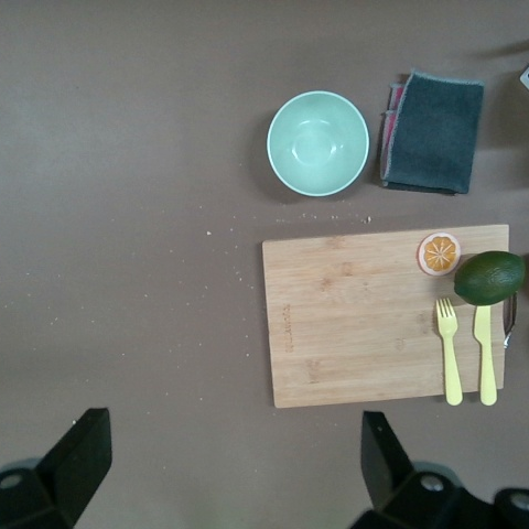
Q: What does the arm have to do, in the gripper's frame, to bring its fingertips to the green bowl @ (317, 132)? Answer in centimetres. Answer in a sentence.
A: The fingertips need to go 7.7 cm right, 18.3 cm up and 39.4 cm forward.
Q: Along the direction of approach, how far does the cutting board @ (352, 320) lie ahead of the tips? Answer in centimetres. Tell me briefly.
A: Around 41.0 cm forward.
Q: sideways offset the cutting board @ (352, 320) vs gripper
Answer in centimetres. Tell me briefly.
A: From here, 12.8 cm right.
